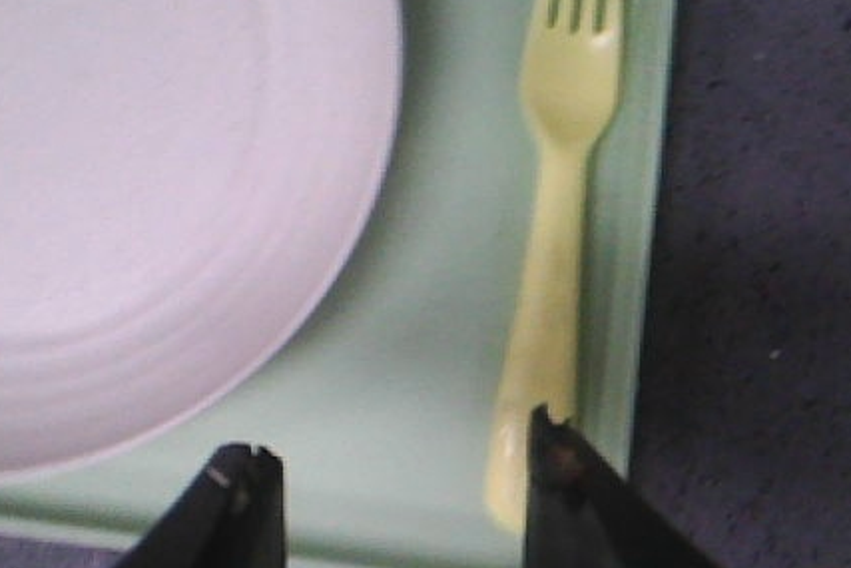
1. Suppose the plate at (88, 84) moved straight down the image without any sideways drift. Would it end up in the left half of the frame?
yes
2. Seen from the wrist camera, if the arm fetches the yellow fork at (570, 70) and brings it back to the gripper's starting point, is the trip back a move to the left?
yes
3. Nudging the yellow fork at (570, 70) so it sits further from the image's vertical centre line means moving it which way, left or right?
right
